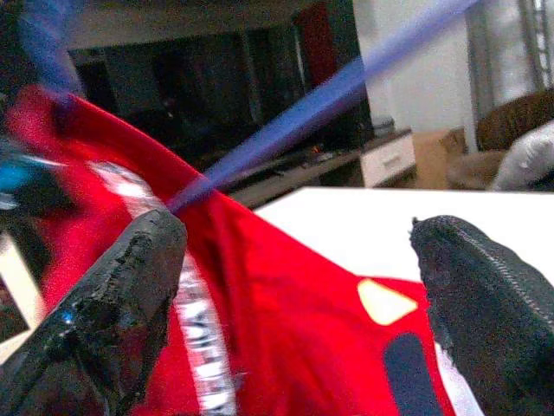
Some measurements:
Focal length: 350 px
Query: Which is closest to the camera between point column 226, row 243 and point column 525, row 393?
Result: point column 525, row 393
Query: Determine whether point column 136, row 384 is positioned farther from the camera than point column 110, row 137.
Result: no
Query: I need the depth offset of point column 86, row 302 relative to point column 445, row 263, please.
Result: around -24 mm
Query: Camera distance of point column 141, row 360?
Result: around 73 mm
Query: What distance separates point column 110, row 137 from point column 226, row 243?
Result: around 74 mm
